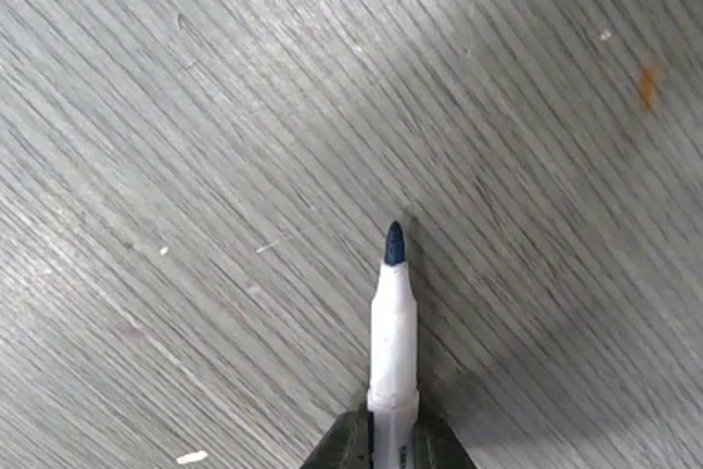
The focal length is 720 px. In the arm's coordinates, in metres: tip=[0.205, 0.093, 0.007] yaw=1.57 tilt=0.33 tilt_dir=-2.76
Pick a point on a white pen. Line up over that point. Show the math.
White pen: at (396, 325)
Where the gripper would land: (392, 424)
Gap right in the picture ≈ 0.002 m
Gap up in the picture ≈ 0.028 m
Picture right, in the arm's axes = (cos(yaw), sin(yaw)) = (cos(1.57), sin(1.57)) = (0.001, 1.000)
Picture up, in the arm's axes = (-sin(yaw), cos(yaw)) = (-1.000, 0.001)
Move = gap right × picture right + gap up × picture up = 0.002 × (0.001, 1.000) + 0.028 × (-1.000, 0.001) = (-0.028, 0.002) m
New position = tip + move = (0.205, 0.093) + (-0.028, 0.002) = (0.177, 0.095) m
Distance to move = √((-0.028)² + 0.002²) = 0.028 m
Lined up to begin with (within 0.02 m)? 0.028 ≥ 0.02, so no
